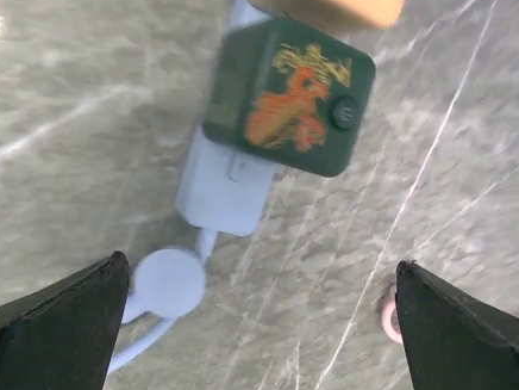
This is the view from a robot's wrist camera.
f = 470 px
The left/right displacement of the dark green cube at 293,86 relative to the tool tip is 1.1 centimeters to the right.
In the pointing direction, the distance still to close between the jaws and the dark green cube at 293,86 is 7.9 centimeters.
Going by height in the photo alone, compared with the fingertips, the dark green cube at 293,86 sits higher.
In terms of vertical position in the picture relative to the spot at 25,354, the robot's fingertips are further up.
